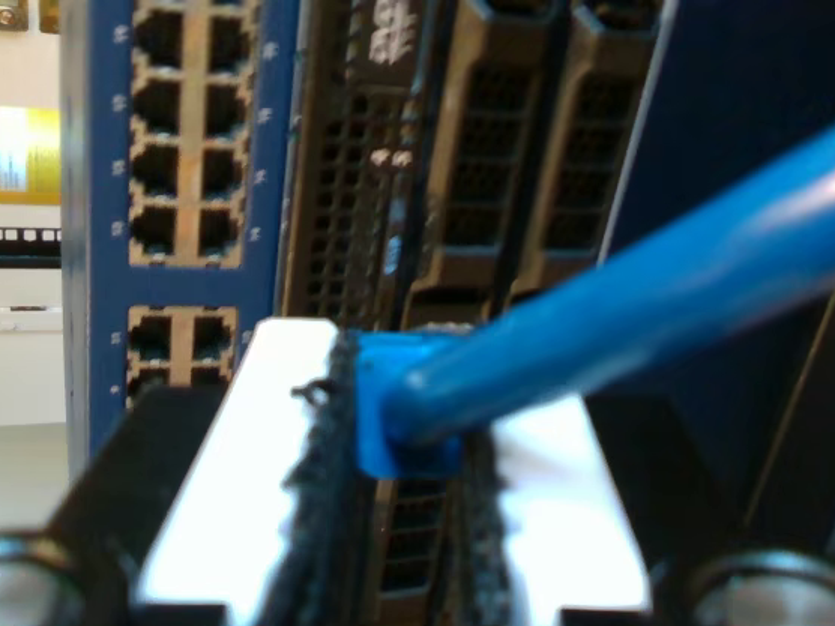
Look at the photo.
Between the black perforated vent grille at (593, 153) and the image centre, which has the smaller pixel x-coordinate, the object or the centre?
The centre
Hit the black perforated vent grille from its right side, as seen in the image: would it move toward the picture's middle?
Yes
